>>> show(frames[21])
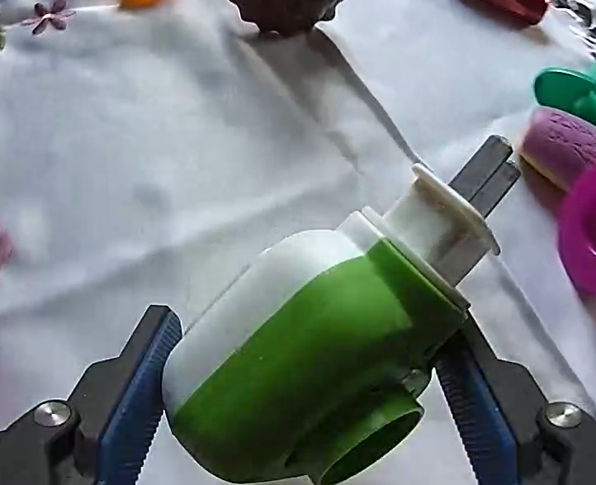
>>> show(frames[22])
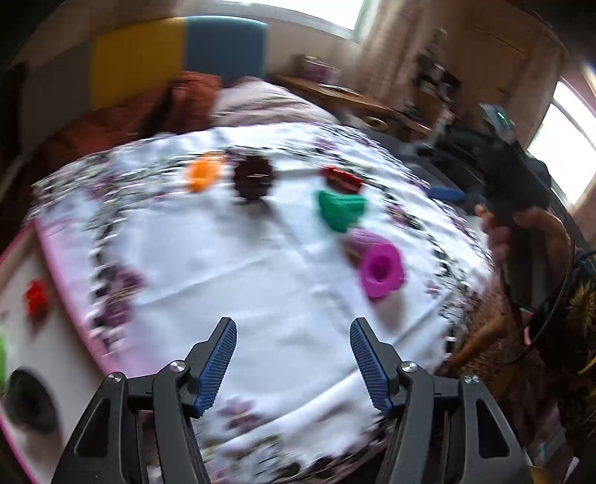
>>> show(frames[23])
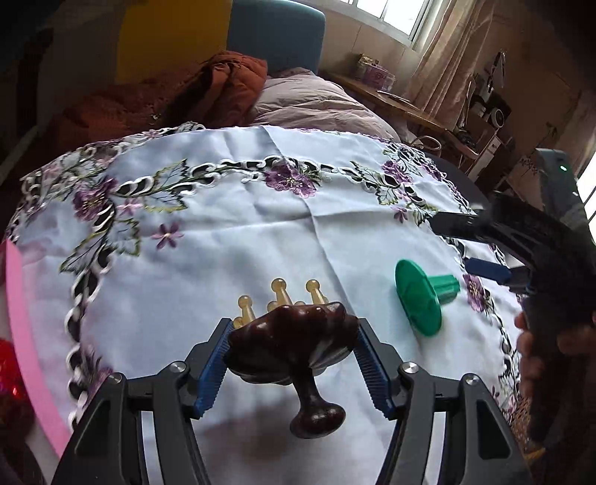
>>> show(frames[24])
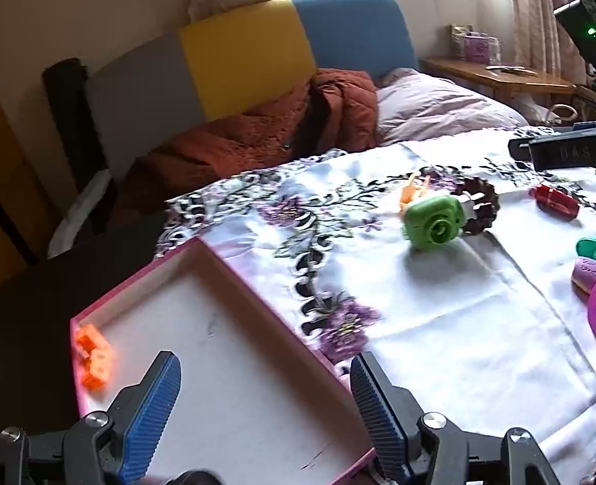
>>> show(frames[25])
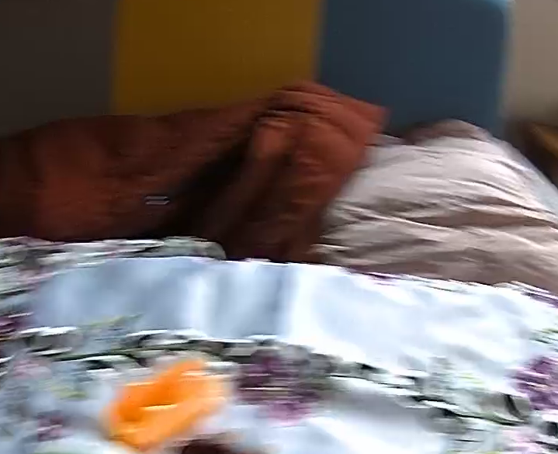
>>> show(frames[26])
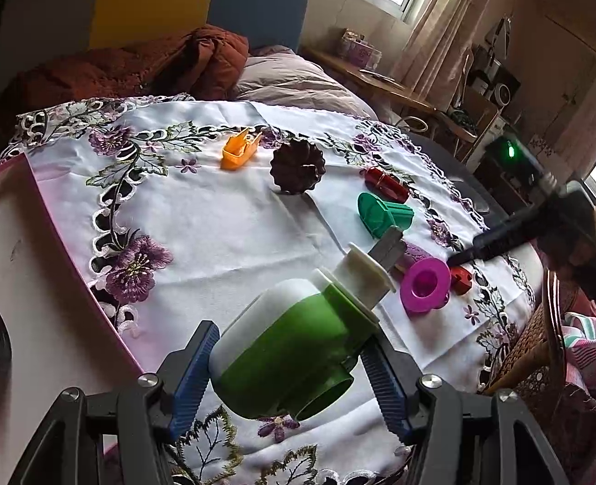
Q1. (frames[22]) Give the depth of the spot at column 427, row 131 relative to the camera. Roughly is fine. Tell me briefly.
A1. Estimated at 139 cm.

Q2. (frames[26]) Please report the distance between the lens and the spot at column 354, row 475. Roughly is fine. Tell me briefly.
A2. 14 cm from the camera.

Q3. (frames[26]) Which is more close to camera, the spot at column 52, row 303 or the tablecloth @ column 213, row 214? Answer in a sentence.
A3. The spot at column 52, row 303 is closer.

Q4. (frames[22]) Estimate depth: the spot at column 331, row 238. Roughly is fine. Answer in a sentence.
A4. I'd say 28 cm.

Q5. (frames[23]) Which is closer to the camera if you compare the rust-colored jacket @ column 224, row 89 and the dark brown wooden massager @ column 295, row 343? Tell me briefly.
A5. Going with the dark brown wooden massager.

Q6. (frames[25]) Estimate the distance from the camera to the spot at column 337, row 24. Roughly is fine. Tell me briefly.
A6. Depth: 84 cm.

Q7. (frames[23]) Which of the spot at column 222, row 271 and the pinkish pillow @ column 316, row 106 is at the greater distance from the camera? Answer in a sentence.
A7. That would be the pinkish pillow @ column 316, row 106.

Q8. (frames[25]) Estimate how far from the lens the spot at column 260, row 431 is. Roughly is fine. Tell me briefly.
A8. Somewhere near 27 cm.

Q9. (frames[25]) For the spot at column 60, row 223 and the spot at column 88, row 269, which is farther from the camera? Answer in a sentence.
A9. The spot at column 60, row 223 sits farther back.

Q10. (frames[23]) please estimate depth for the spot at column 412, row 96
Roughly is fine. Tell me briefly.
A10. About 108 cm.

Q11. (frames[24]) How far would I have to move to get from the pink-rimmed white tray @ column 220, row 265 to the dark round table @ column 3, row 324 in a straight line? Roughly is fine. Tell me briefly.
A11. Best guess: 47 cm.

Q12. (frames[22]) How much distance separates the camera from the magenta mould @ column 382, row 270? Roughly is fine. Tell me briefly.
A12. Depth: 23 cm.

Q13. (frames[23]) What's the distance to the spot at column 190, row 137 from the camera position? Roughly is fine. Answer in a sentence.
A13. The depth is 26 cm.

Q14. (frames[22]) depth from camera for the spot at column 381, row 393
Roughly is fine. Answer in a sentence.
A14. The spot at column 381, row 393 sits about 7 cm away.

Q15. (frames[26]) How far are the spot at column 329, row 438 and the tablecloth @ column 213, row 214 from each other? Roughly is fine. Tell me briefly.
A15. About 21 cm.

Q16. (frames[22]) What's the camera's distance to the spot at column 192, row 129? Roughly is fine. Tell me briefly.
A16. About 51 cm from the camera.

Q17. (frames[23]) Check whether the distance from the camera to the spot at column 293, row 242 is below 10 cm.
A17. no

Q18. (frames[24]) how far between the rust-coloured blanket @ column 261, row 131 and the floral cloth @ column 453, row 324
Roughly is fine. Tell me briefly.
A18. Roughly 67 cm.

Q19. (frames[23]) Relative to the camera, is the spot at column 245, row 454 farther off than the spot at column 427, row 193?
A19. no

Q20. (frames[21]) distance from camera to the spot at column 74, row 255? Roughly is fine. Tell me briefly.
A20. Looks like 16 cm.

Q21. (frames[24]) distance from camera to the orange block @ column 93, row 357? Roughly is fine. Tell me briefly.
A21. 25 cm.

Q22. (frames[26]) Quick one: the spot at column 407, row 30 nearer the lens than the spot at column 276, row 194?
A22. no

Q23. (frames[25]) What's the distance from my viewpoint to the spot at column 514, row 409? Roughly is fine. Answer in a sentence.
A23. It's about 29 cm away.

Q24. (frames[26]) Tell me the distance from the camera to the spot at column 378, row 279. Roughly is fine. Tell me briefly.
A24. Looks like 10 cm.

